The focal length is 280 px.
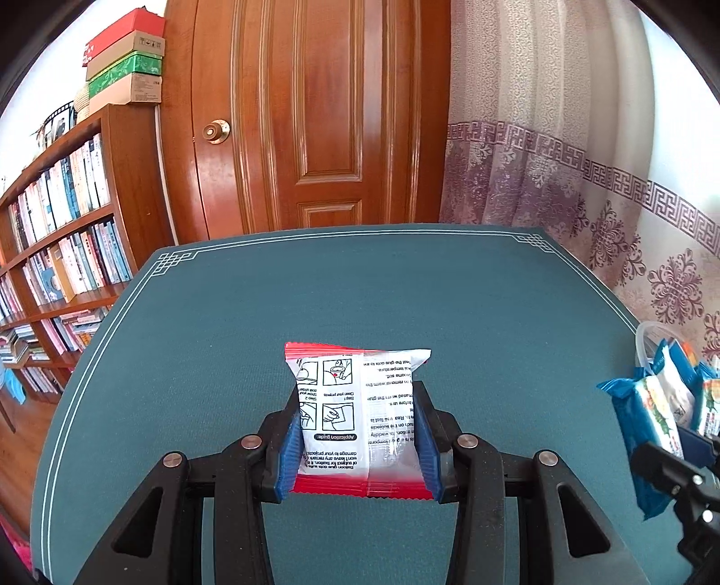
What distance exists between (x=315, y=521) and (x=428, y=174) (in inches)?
33.77

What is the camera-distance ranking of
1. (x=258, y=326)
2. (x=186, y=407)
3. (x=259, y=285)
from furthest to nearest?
1. (x=259, y=285)
2. (x=258, y=326)
3. (x=186, y=407)

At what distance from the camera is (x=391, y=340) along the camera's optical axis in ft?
0.82

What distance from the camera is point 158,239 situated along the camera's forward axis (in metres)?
0.62

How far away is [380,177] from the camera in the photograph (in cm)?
73.8

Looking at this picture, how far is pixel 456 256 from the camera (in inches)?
14.82

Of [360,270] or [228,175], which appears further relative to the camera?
[228,175]

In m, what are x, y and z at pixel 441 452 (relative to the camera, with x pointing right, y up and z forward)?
(0.024, -0.041, 0.074)

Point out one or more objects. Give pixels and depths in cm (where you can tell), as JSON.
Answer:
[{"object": "curtain", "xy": [540, 135], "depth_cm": 35.3}, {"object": "red-edged white packet", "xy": [355, 405], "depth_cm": 10.0}, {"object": "bookshelf", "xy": [68, 233]}]

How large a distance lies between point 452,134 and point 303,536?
0.81 meters

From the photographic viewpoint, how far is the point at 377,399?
10.2 cm

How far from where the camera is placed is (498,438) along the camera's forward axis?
0.568ft

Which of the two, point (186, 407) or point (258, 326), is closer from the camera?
point (186, 407)

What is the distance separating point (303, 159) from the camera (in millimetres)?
669

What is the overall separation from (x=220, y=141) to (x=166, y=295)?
0.54 metres

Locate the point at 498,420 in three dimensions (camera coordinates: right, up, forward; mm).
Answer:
(105, -81, 185)

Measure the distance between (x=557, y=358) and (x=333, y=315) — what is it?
0.24 m

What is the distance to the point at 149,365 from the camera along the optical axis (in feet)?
0.70
